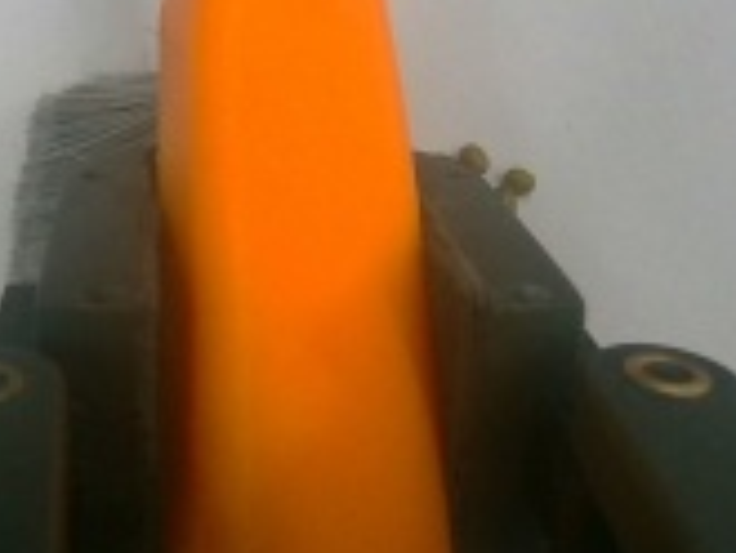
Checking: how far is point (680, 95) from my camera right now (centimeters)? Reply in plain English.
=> Point (680, 95) lies at roughly 17.6 cm from the camera.
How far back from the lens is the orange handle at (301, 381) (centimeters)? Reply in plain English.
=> The orange handle at (301, 381) has a depth from the camera of 8.3 cm.
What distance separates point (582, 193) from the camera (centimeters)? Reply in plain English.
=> In camera coordinates, point (582, 193) has a depth of 16.6 cm.
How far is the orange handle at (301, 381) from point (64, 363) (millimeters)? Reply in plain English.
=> Between the orange handle at (301, 381) and point (64, 363), the distance is 20 mm.
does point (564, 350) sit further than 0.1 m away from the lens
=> no
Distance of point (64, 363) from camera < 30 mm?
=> no
